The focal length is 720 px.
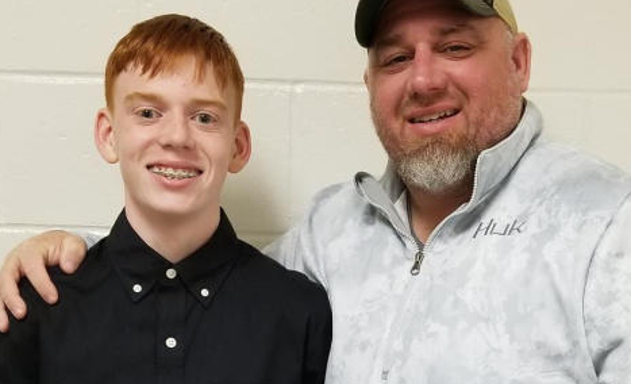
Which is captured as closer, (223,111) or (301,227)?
(223,111)

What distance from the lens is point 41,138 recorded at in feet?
4.48

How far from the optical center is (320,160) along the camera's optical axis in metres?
1.40

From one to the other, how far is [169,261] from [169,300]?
6cm

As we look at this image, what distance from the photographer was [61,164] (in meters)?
1.38

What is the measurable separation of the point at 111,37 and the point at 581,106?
90 cm

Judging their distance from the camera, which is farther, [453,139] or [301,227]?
[301,227]

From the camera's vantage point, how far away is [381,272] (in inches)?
43.2

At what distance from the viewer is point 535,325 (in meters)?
0.96

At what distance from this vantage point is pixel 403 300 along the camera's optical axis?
1.05 metres

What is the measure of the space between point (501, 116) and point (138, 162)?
55 cm

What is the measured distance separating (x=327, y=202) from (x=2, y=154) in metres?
0.63

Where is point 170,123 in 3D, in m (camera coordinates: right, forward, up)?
(-0.21, 1.03, 0.10)

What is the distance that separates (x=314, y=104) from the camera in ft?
4.53

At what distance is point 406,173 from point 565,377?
1.23ft

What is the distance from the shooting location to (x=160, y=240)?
1.10m

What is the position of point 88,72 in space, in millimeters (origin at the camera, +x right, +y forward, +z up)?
(-428, 1358, 225)

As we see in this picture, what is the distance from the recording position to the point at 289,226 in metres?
1.42

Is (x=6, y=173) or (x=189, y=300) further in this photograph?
(x=6, y=173)

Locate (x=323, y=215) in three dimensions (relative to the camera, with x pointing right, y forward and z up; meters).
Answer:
(0.01, 1.26, -0.04)

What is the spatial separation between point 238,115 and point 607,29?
73cm
